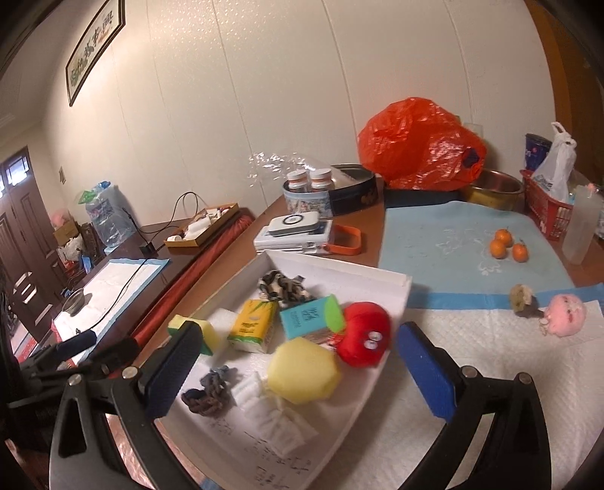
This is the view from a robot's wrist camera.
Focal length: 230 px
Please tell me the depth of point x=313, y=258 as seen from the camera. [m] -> Looks like 0.359 m.
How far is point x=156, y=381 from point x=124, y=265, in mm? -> About 1035 mm.
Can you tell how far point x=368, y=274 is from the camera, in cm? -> Point x=368, y=274 sits about 31.0 cm away.
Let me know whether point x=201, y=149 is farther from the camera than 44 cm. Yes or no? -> Yes.
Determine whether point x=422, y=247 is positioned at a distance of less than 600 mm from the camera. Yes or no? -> Yes.
